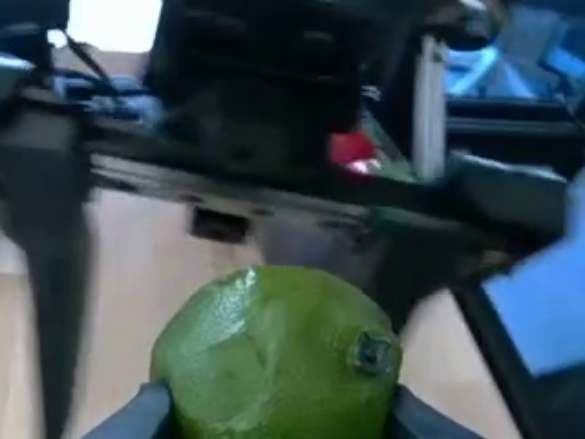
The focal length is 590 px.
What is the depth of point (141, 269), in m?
0.452
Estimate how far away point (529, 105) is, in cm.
65.6
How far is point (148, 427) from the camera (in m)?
0.085
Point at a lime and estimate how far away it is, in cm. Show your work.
Pixel: (275, 392)
Edge pixels: (170, 392), (393, 392)
Apparent size = 393 − 170 = 223 px
Actual size ≈ 3.6 cm
Depth = focal length × actual size ÷ apparent size = 590 × 3.6 ÷ 223 = 9.5 cm
